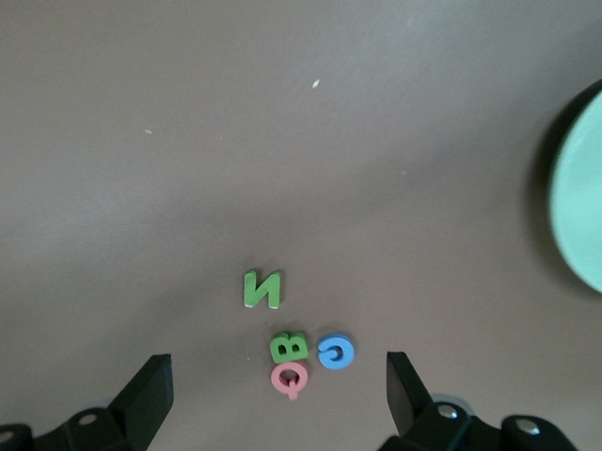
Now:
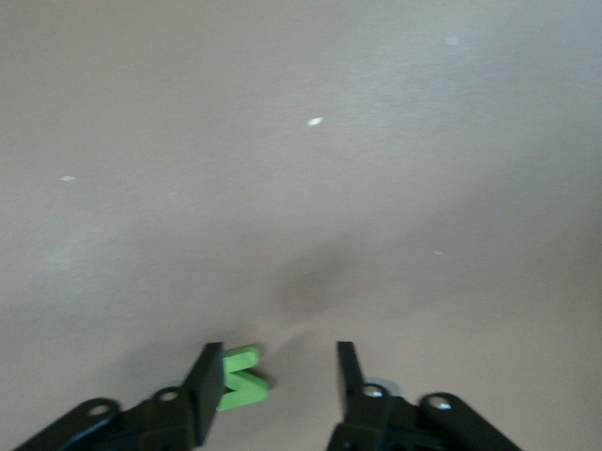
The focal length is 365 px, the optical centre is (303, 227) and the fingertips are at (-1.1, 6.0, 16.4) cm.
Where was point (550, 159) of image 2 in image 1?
[481, 104]
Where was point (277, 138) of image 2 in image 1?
[290, 96]
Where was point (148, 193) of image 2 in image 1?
[202, 139]
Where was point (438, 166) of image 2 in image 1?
[401, 112]
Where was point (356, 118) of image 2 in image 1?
[343, 80]
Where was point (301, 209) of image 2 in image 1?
[307, 146]
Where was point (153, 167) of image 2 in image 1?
[206, 121]
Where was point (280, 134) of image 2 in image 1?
[292, 93]
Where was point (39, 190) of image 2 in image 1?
[128, 140]
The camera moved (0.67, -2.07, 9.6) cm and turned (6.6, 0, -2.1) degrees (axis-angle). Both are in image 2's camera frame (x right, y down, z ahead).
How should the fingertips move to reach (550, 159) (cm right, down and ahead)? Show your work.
In image 1: (481, 104)
Lens distortion: small
Corrected for the turn = (481, 104) rotated by (-6.6, 0, 2.1) degrees = (479, 156)
Disparity in x = 479 - 550 = -71 px
Pixels from centre = 479 - 303 = 176 px
Depth = (focal length * move right - pixels from centre * move ahead) / disparity = (365 * 0.67 - 176 * 9.6) / (-71) = (244.55 - 1689.6) / (-71) = -1445.05 / (-71) = 20.4 cm
Right of the camera: about 14.0 cm
Down from the camera: about -3.8 cm
From the fingertips = (right, down, depth) - fingertips = (14.0, -3.8, 20.4) - (-1.1, 6.0, 16.4) = (15.1, -9.8, 4.0) cm
If I closed now, would that point be between the fingertips? no
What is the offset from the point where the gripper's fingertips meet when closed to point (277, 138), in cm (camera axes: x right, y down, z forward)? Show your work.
In image 1: (290, 96)
Lens distortion: small
Corrected for the turn = (290, 96) rotated by (-6.6, 0, 2.1) degrees = (294, 141)
Disparity in x = 294 - 277 = 17 px
Pixels from centre = 294 - 303 = -9 px
Depth = (focal length * move right - pixels from centre * move ahead) / disparity = (365 * 0.67 - (-9) * 9.6) / 17 = (244.55 - (-86.4)) / 17 = 330.95 / 17 = 19.5 cm
Right of the camera = (x - centre x) * depth / focal length = (277 - 303) * 19.5 / 365 = -1.4 cm
Down from the camera = (y - centre y) * depth / focal length = (138 - 227) * 19.5 / 365 = -4.8 cm
From the fingertips = (right, down, depth) - fingertips = (-1.4, -4.8, 19.5) - (-1.1, 6.0, 16.4) = (-0.3, -10.8, 3.1) cm
If I closed now, would that point be between the fingertips? no
